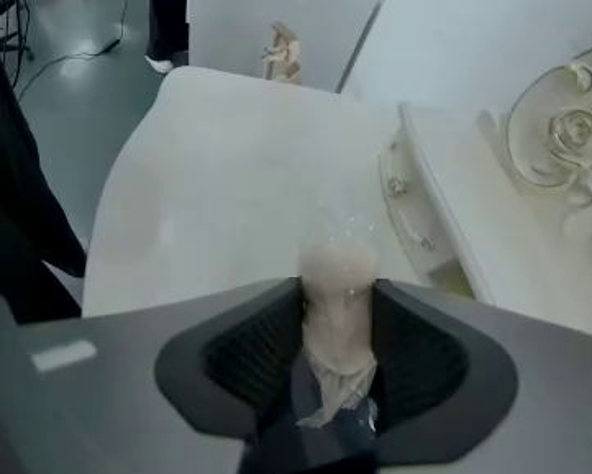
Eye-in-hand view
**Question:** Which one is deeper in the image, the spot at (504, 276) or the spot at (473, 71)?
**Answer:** The spot at (473, 71).

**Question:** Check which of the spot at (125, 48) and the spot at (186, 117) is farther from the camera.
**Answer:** The spot at (125, 48).

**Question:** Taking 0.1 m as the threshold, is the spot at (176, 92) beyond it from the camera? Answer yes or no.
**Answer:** Yes.

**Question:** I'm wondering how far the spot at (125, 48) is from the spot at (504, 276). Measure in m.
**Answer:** 2.352 m.

